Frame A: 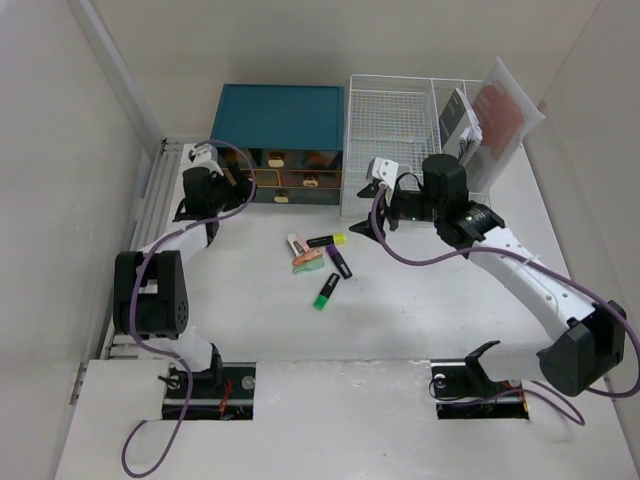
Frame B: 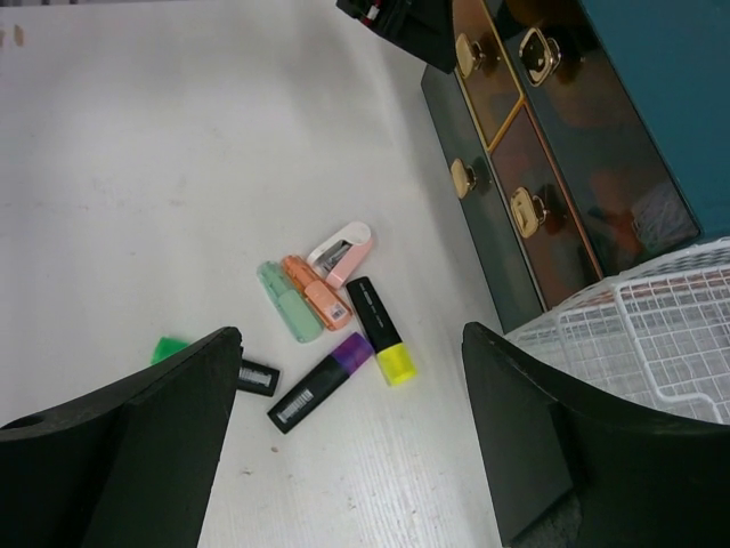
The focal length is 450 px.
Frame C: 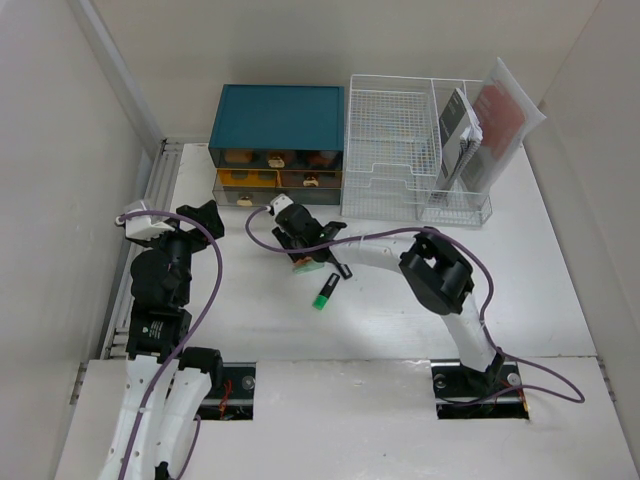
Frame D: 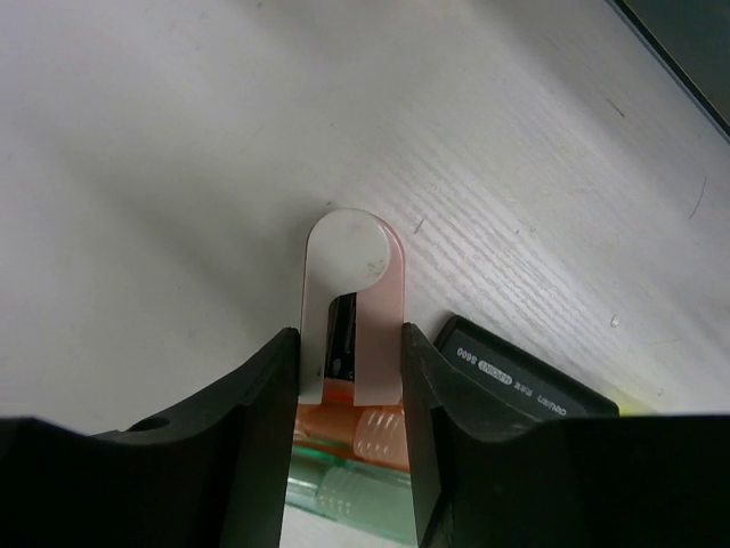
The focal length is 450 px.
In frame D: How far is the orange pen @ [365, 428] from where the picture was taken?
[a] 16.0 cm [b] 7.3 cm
[a]
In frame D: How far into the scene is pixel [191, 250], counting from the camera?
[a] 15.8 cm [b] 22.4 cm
[a]
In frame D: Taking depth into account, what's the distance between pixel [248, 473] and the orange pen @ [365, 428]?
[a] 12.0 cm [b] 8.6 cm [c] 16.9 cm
[b]
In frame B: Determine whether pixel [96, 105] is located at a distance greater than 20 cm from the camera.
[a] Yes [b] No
[a]
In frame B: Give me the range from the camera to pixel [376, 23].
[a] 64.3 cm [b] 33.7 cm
[b]
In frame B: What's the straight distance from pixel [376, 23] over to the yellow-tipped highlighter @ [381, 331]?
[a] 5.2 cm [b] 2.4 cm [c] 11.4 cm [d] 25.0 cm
[d]
